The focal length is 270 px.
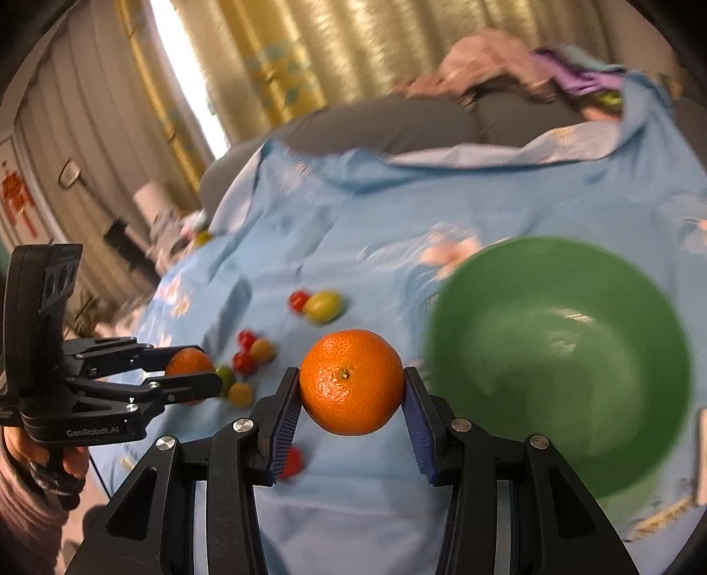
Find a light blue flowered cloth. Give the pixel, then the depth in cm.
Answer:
(354,211), 49.6 cm

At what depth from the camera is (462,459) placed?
0.062m

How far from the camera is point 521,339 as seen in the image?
20.4cm

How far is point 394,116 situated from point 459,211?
0.291m

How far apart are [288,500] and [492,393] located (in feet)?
0.561

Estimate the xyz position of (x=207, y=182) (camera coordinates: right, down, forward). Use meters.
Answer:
(-0.417, -0.350, 0.651)

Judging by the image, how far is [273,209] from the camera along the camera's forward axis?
0.560 metres

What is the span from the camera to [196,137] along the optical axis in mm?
830

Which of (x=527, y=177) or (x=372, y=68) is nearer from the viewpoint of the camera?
(x=527, y=177)

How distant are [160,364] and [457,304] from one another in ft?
0.775

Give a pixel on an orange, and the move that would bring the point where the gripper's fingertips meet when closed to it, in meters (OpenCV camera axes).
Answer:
(352, 381), offset (-0.001, -0.006, -0.027)

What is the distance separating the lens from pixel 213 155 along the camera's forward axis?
2.992ft

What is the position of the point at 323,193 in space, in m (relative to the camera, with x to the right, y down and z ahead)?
(-0.064, -0.246, 0.577)

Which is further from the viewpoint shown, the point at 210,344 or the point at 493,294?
the point at 210,344

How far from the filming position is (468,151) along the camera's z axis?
1.456 ft

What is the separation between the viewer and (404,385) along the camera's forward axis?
111 millimetres

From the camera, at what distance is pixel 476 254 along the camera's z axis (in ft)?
0.646

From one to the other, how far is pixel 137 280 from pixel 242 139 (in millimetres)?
1417

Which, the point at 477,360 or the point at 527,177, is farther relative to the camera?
the point at 527,177

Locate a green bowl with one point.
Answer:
[619,468]
